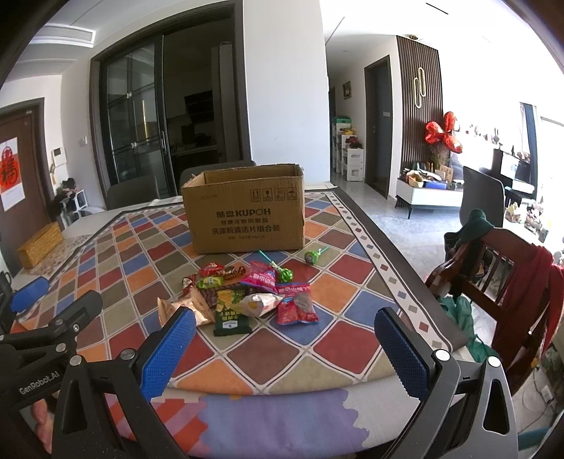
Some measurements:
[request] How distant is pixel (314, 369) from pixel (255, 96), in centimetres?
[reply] 162.7 cm
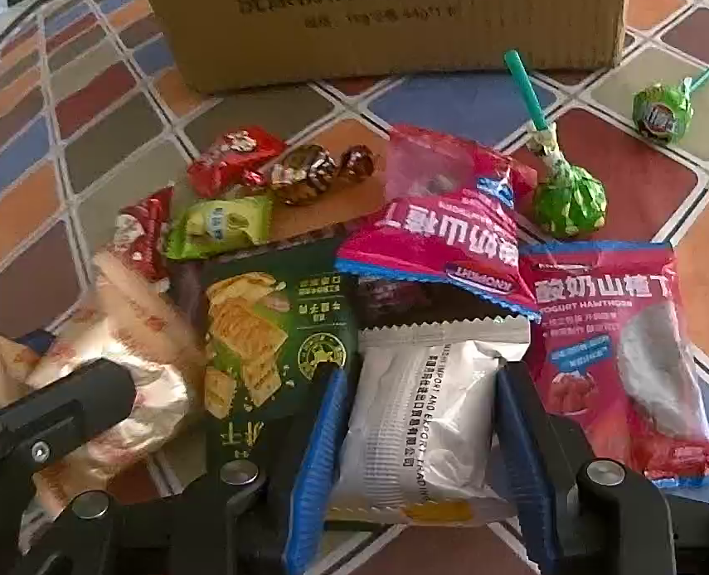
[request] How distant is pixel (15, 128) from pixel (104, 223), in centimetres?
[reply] 21.4 cm
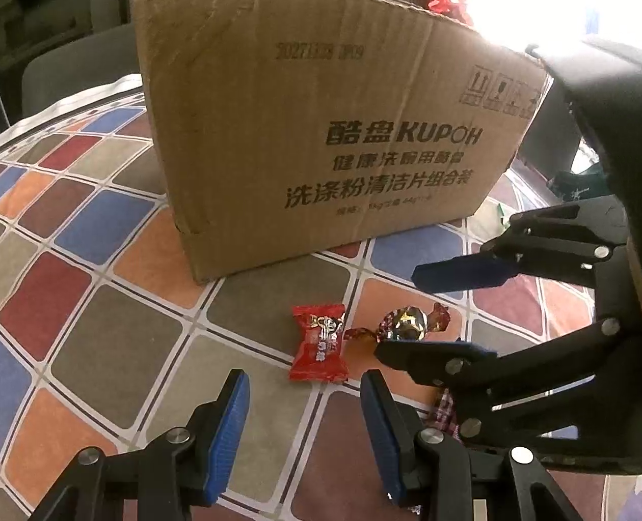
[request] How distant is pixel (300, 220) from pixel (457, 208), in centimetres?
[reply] 13.3 cm
